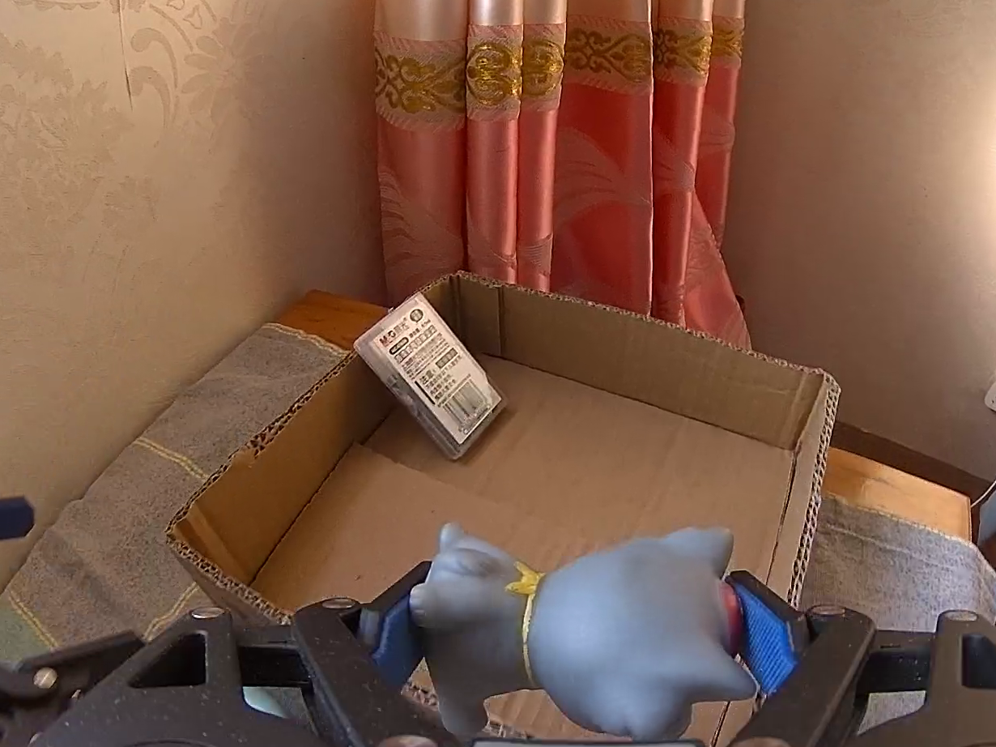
Which is the closer of the two, the grey rubber animal toy or the case?
The grey rubber animal toy.
Estimate the true distance between the case near column 437, row 385 and the grey rubber animal toy near column 632, row 644. I need it in centimeters.
25.8 cm.
Check the length of the case. I need it in centimeters.
8.8 cm.
